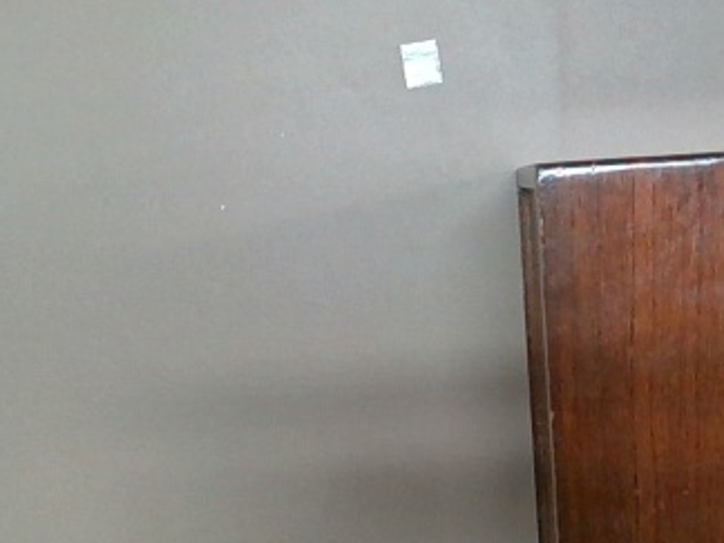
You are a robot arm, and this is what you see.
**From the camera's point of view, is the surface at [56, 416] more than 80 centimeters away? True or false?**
False.

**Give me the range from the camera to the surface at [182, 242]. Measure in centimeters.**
~61 centimeters.

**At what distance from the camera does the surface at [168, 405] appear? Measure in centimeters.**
~62 centimeters.

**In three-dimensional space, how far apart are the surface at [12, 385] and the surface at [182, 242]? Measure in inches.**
~6 inches.

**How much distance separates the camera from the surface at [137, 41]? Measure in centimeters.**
~60 centimeters.

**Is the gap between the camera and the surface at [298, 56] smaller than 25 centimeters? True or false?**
False.

